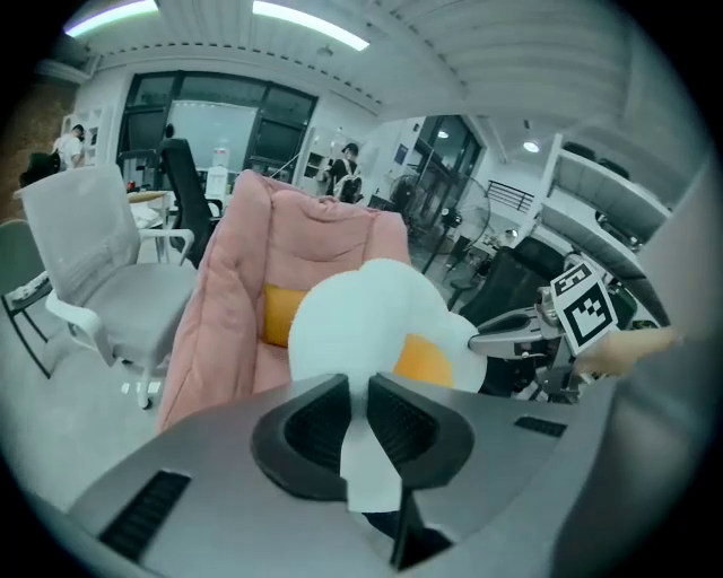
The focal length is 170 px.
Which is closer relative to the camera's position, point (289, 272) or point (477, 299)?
point (289, 272)

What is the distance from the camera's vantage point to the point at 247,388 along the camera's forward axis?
27.8 centimetres

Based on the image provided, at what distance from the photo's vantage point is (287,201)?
488mm

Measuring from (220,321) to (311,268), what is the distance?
1.108ft

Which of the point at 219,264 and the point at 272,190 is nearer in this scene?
the point at 219,264

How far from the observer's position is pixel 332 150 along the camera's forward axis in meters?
2.375

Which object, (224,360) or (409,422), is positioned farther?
(224,360)

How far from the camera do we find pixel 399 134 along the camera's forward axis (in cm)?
290.2

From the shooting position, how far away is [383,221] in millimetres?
631

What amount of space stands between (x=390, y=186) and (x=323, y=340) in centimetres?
436.2

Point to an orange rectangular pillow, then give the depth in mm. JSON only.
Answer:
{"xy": [282, 314], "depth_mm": 441}

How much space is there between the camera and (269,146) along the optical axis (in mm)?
2300

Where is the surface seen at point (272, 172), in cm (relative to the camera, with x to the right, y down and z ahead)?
(-158.3, -222.7, 259.1)

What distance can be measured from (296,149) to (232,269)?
3445mm

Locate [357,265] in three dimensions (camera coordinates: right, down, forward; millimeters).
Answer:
(-2, -96, 628)

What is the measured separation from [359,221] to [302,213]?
20.6cm

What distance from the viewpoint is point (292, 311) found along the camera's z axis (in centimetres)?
44.7

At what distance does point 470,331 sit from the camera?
0.216 metres
